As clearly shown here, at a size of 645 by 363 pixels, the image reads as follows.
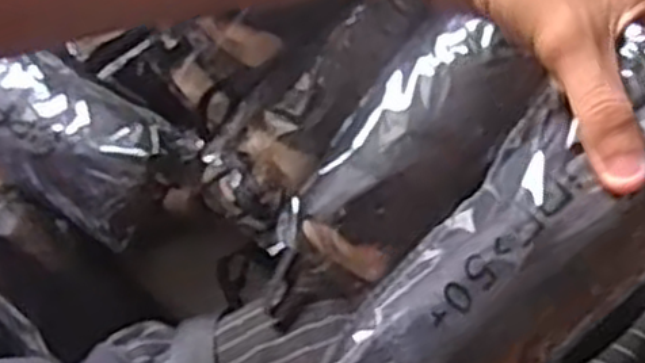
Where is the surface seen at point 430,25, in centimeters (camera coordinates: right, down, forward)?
(5.7, -8.2, 51.3)

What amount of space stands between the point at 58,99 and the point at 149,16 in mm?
196

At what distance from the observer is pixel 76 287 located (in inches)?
26.57

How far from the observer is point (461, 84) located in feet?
1.611

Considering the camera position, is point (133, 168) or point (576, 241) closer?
point (576, 241)

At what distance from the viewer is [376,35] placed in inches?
20.74

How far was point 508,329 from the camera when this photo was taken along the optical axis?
13.21 inches

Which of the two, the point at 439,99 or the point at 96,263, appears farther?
the point at 96,263

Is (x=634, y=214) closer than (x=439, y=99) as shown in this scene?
Yes

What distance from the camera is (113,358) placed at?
1.725 ft

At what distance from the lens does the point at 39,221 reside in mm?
578

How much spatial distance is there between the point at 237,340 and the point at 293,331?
0.094 ft

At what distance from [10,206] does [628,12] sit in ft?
1.217

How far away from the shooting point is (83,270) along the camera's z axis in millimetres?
673

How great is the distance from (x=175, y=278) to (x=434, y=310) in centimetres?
36.8

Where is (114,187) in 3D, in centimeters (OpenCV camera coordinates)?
(-10.9, 0.4, 53.8)

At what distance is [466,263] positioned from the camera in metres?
0.340

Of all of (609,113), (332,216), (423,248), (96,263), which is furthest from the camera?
(96,263)

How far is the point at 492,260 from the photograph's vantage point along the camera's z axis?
33.3cm

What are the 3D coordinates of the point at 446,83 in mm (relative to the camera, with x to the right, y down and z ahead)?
(63, -50, 494)

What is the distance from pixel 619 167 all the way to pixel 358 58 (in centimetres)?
23.6

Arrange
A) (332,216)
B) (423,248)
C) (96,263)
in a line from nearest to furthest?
(423,248) → (332,216) → (96,263)

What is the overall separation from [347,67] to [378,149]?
0.062 metres
